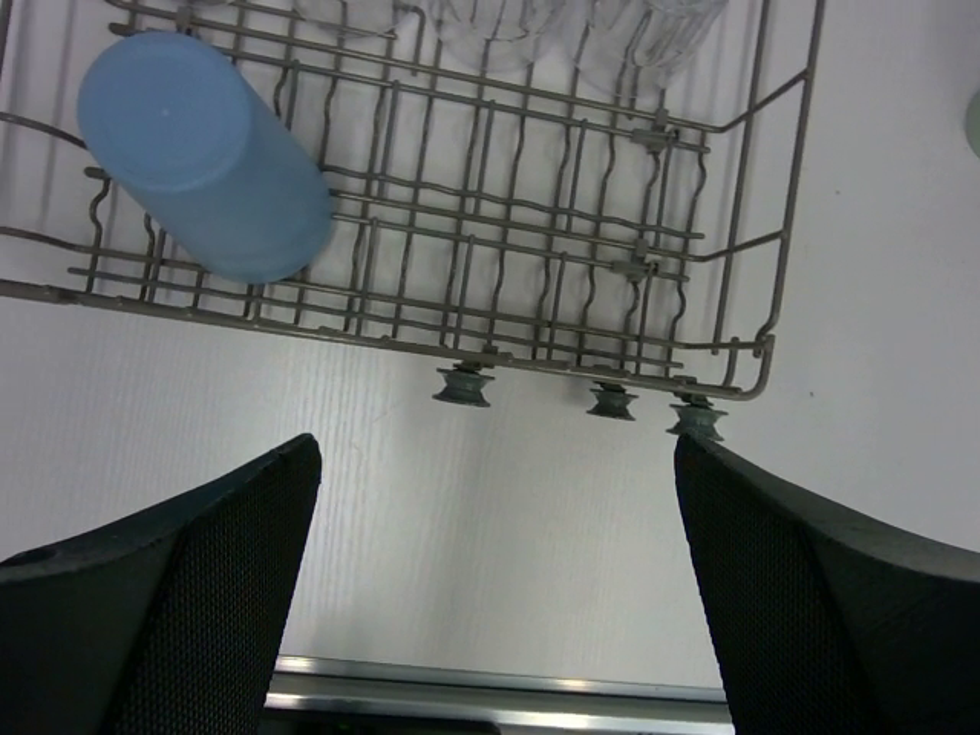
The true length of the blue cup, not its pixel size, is 0.135 metres.
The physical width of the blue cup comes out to 0.060 metres.
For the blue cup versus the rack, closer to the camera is the blue cup.
